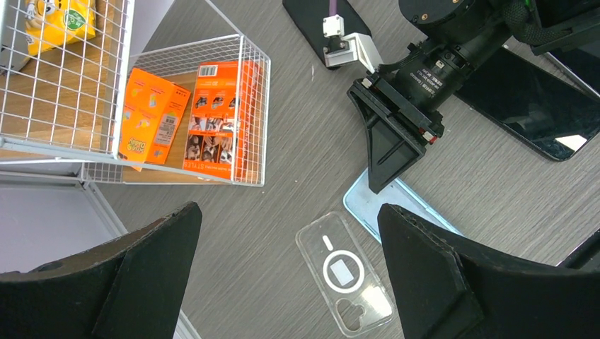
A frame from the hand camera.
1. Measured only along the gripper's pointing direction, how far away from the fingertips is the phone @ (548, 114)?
Approximately 17.2 cm.
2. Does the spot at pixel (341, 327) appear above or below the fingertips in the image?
The spot at pixel (341, 327) appears below the fingertips in the image.
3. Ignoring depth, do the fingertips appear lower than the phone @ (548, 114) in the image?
Yes.
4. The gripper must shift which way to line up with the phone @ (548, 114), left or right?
That's right.
